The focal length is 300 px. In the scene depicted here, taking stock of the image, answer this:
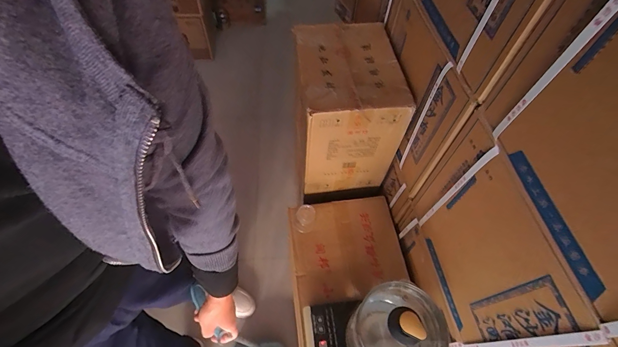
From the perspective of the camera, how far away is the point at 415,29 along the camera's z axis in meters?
0.62

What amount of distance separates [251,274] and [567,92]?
1167 millimetres

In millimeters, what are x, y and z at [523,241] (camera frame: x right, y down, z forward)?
(282, 90, 400)

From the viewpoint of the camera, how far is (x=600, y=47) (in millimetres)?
283

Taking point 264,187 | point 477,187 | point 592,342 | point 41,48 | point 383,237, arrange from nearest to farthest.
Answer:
point 41,48
point 592,342
point 477,187
point 383,237
point 264,187

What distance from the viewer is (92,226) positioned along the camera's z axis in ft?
0.67

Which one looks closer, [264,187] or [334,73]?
[334,73]

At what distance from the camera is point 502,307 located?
447 mm

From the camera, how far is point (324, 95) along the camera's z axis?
0.64 meters

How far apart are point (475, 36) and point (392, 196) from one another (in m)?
0.49

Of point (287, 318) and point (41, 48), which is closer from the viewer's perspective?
point (41, 48)

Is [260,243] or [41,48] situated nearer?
[41,48]

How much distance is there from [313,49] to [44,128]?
2.122 feet

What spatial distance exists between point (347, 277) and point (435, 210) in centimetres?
28.6

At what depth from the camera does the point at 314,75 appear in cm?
68.1

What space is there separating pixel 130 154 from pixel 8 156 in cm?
6.7

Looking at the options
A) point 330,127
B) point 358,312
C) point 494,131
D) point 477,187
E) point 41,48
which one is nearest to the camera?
point 41,48

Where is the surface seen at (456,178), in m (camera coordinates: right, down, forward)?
(0.259, 0.008, 0.533)

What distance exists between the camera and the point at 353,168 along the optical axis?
0.80m

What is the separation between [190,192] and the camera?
10.62 inches

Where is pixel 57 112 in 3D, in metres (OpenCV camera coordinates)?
(-0.126, -0.031, 0.152)

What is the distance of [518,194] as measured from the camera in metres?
0.39

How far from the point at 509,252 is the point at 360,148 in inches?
14.91
